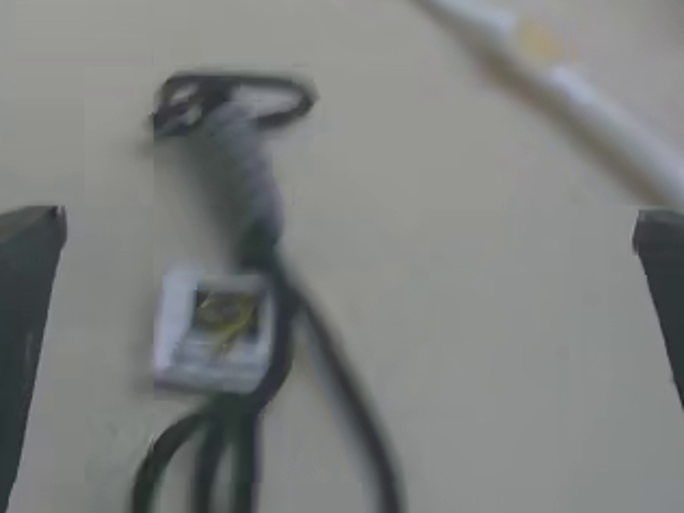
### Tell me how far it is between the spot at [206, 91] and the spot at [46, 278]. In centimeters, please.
13.4 cm

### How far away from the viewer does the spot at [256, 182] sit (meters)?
0.211 m

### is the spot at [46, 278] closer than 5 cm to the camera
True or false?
false

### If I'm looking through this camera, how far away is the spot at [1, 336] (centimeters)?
7.9 cm

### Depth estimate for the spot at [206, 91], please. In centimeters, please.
22.0 cm

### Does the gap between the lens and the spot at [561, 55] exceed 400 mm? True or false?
false

